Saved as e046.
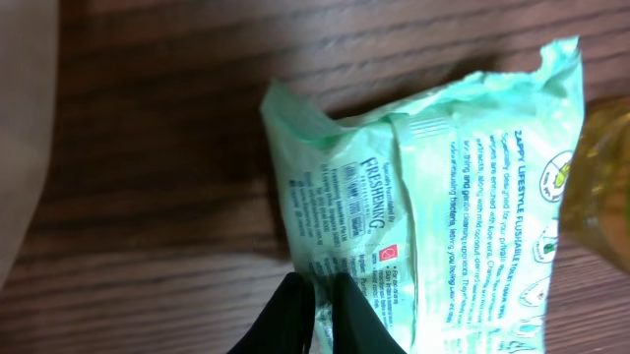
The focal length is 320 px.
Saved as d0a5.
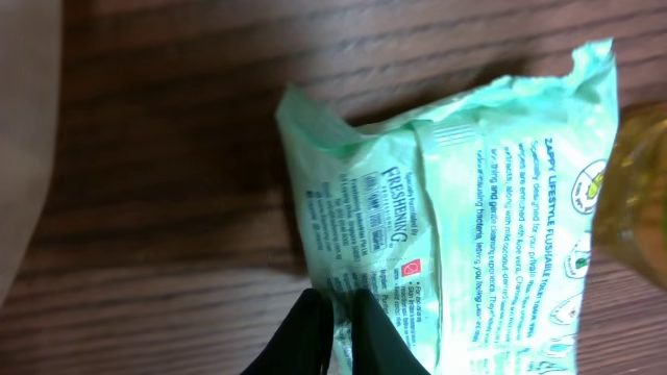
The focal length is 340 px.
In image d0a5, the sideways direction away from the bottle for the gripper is left.
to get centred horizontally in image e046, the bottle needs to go left.
